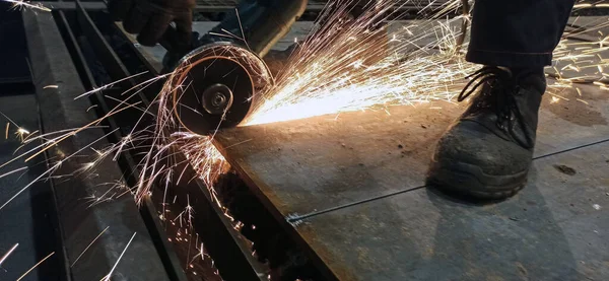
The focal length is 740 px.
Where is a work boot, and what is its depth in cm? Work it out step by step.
Pixel: (491, 135)
Edges: (461, 194), (525, 69)
Apparent span = √((525 − 461)² + (194 − 69)²) = 140 px
Actual span ≈ 17.0 cm
Distance from the camera = focal length × actual span ÷ apparent span = 740 × 17.0 ÷ 140 = 89.9 cm
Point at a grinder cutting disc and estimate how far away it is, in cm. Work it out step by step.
Pixel: (216, 88)
Edges: (176, 117), (258, 58)
Apparent span = √((258 − 176)² + (117 − 58)²) = 101 px
Actual span ≈ 13.3 cm
Distance from the camera = focal length × actual span ÷ apparent span = 740 × 13.3 ÷ 101 = 97.4 cm
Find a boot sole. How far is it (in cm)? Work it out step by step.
Pixel: (474, 181)
Edges: (427, 174), (523, 187)
Apparent span = √((523 − 427)² + (187 − 174)²) = 97 px
Actual span ≈ 11.2 cm
Distance from the camera = focal length × actual span ÷ apparent span = 740 × 11.2 ÷ 97 = 85.4 cm
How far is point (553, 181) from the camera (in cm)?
91.8
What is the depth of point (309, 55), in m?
1.21
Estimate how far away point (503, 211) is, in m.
0.85
